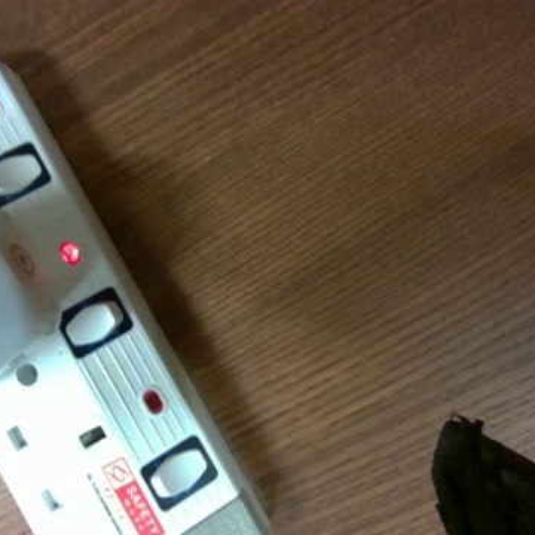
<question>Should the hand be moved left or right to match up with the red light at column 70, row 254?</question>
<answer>Left.</answer>
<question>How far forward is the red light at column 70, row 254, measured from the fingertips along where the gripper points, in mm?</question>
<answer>68 mm.</answer>
